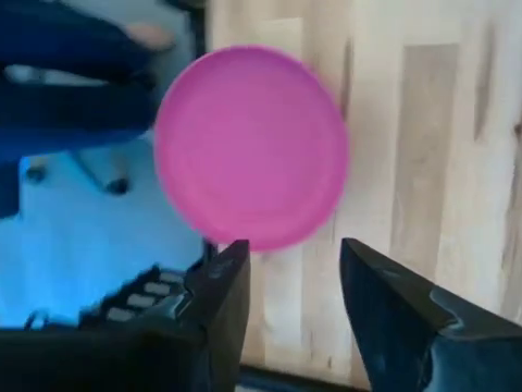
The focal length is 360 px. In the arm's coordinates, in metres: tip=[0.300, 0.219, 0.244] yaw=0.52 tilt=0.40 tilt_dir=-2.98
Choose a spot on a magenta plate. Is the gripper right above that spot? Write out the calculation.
Magenta plate: pixel (251, 147)
Going straight down, the gripper lands at: (374, 161)
Error right in the image ≈ -0.119 m
Error up in the image ≈ 0.010 m
Image right, in the arm's axes = (cos(yaw), sin(yaw)) = (cos(0.52), sin(0.52)) = (0.868, 0.497)
Image up, in the arm's axes = (-sin(yaw), cos(yaw)) = (-0.497, 0.868)
Move = error right * image right + error up * image up = -0.119 * (0.868, 0.497) + 0.010 * (-0.497, 0.868) = (-0.108, -0.050) m
Target = tip + move = (0.300, 0.219) + (-0.108, -0.050) = (0.192, 0.169) m
Distance to move = sqrt((-0.108)^2 + (-0.050)^2) = 0.119 m
Lined up (within 0.02 m)? 0.119 >= 0.02, so no
